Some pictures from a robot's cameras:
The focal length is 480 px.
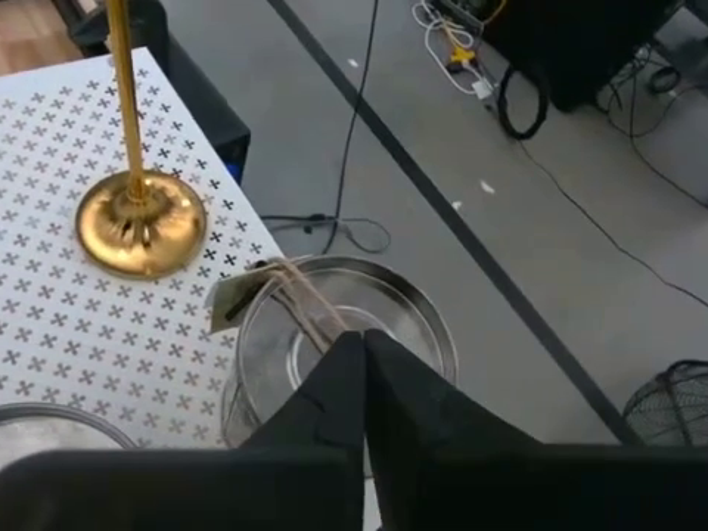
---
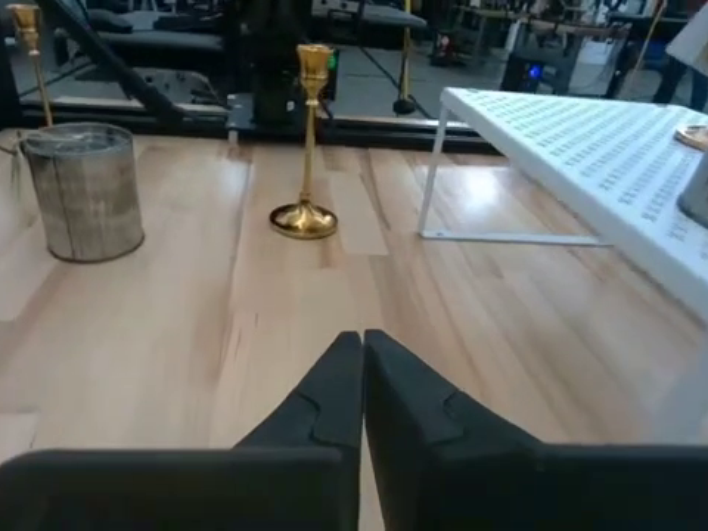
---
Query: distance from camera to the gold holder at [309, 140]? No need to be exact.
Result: Somewhere near 0.4m.
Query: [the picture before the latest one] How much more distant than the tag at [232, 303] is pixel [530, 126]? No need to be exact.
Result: 1.8m, approximately.
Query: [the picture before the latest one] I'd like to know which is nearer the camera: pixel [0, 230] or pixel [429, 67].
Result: That's pixel [0, 230].
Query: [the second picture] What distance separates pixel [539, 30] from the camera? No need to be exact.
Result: The depth is 4.3m.
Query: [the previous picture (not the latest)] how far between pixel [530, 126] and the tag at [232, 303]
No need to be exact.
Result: Roughly 2.1m in a straight line.
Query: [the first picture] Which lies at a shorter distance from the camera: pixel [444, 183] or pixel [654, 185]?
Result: It's pixel [444, 183].
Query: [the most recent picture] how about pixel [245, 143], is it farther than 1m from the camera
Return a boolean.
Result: False
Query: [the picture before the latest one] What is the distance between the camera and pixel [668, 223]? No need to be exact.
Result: Approximately 2.0m.
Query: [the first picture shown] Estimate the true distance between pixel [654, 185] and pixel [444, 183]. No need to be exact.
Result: Best guess: 1.0m.
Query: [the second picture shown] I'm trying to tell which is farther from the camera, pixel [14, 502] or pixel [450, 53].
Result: That's pixel [450, 53].
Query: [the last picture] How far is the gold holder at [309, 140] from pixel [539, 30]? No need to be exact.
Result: I get 4.6m.
